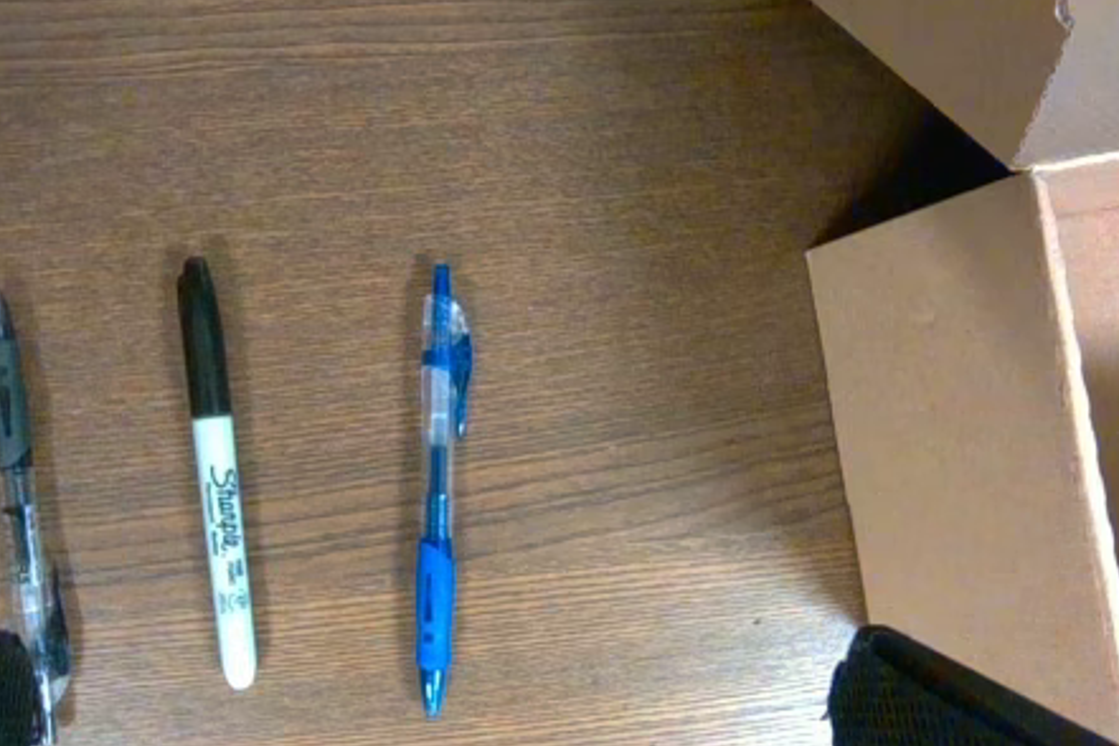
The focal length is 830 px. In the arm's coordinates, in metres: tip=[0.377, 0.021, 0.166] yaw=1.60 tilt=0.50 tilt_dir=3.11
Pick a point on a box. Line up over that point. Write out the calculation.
Box: pixel (1041, 308)
Going straight down, the gripper lands at: (427, 509)
Error right in the picture ~ 0.136 m
Error up in the picture ~ 0.055 m
Picture right, in the arm's axes = (cos(yaw), sin(yaw)) = (cos(1.60), sin(1.60)) = (-0.029, 1.000)
Picture up, in the arm's axes = (-sin(yaw), cos(yaw)) = (-1.000, -0.029)
Move = error right * picture right + error up * picture up = 0.136 * (-0.029, 1.000) + 0.055 * (-1.000, -0.029) = (-0.059, 0.134) m
Target = tip + move = (0.377, 0.021) + (-0.059, 0.134) = (0.318, 0.155) m
Length of the move = sqrt((-0.059)**2 + 0.134**2) = 0.146 m
Already lined up (within 0.02 m)? 0.146 >= 0.02, so no
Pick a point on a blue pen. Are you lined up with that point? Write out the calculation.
Blue pen: pixel (450, 351)
Going straight down, the gripper lands at: (427, 509)
Error right in the picture ~ 0.006 m
Error up in the picture ~ 0.051 m
Picture right, in the arm's axes = (cos(yaw), sin(yaw)) = (cos(1.60), sin(1.60)) = (-0.029, 1.000)
Picture up, in the arm's axes = (-sin(yaw), cos(yaw)) = (-1.000, -0.029)
Move = error right * picture right + error up * picture up = 0.006 * (-0.029, 1.000) + 0.051 * (-1.000, -0.029) = (-0.051, 0.005) m
Target = tip + move = (0.377, 0.021) + (-0.051, 0.005) = (0.326, 0.026) m
Length of the move = sqrt((-0.051)**2 + 0.005**2) = 0.051 m
Lined up (within 0.02 m)? 0.051 >= 0.02, so no
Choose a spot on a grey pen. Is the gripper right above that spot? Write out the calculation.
Grey pen: pixel (36, 595)
Going straight down, the gripper lands at: (427, 509)
Error right in the picture ~ -0.123 m
Error up in the picture ~ -0.027 m
Picture right, in the arm's axes = (cos(yaw), sin(yaw)) = (cos(1.60), sin(1.60)) = (-0.029, 1.000)
Picture up, in the arm's axes = (-sin(yaw), cos(yaw)) = (-1.000, -0.029)
Move = error right * picture right + error up * picture up = -0.123 * (-0.029, 1.000) + (-0.027) * (-1.000, -0.029) = (0.031, -0.122) m
Target = tip + move = (0.377, 0.021) + (0.031, -0.122) = (0.408, -0.101) m
Length of the move = sqrt(0.031**2 + (-0.122)**2) = 0.126 m
Lined up (within 0.02 m)? 0.126 >= 0.02, so no
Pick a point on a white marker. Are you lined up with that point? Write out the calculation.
White marker: pixel (196, 290)
Going straight down, the gripper lands at: (427, 509)
Error right in the picture ~ -0.074 m
Error up in the picture ~ 0.069 m
Picture right, in the arm's axes = (cos(yaw), sin(yaw)) = (cos(1.60), sin(1.60)) = (-0.029, 1.000)
Picture up, in the arm's axes = (-sin(yaw), cos(yaw)) = (-1.000, -0.029)
Move = error right * picture right + error up * picture up = -0.074 * (-0.029, 1.000) + 0.069 * (-1.000, -0.029) = (-0.067, -0.076) m
Target = tip + move = (0.377, 0.021) + (-0.067, -0.076) = (0.310, -0.055) m
Length of the move = sqrt((-0.067)**2 + (-0.076)**2) = 0.101 m
Lined up (within 0.02 m)? 0.101 >= 0.02, so no
